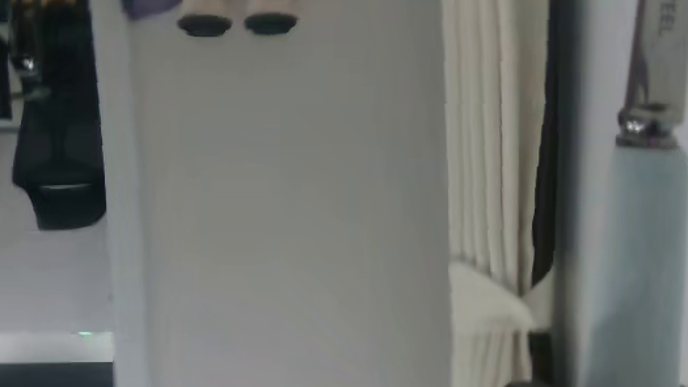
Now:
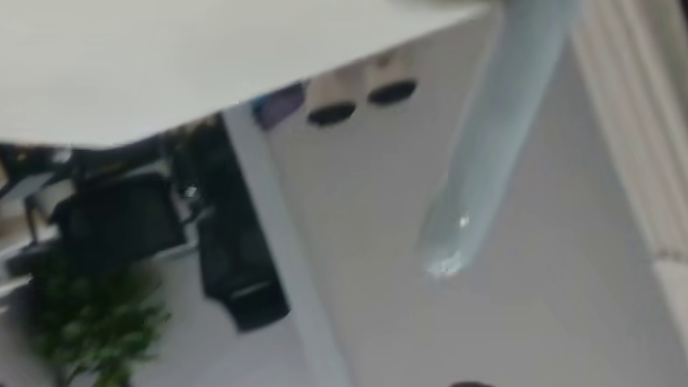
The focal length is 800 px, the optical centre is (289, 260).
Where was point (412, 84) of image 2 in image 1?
[293, 21]
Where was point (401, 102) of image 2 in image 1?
[278, 37]
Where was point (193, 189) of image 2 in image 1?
[31, 63]
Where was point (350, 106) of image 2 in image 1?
[225, 24]
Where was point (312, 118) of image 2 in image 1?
[182, 25]
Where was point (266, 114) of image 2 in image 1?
[137, 3]
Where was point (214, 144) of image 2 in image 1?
[69, 21]
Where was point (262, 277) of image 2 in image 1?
[82, 178]
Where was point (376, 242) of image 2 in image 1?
[211, 171]
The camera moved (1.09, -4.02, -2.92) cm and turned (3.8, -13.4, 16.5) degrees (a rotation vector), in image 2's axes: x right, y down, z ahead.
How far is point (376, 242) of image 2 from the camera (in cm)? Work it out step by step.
In image 1: (211, 171)
Lens distortion: small
Without the rotation = (211, 171) rotated by (-3.8, 13.4, -16.5) degrees = (382, 223)
Parallax in y = 223 - 242 = -19 px
Pixels from centre = 223 - 260 = -37 px
Depth = (focal length * move down - pixels from centre * move ahead) / parallax = (800 * (-4.02) - (-37) * (-2.92)) / (-19) = (-3216 - 108.04) / (-19) = -3324.04 / (-19) = 174.9 cm
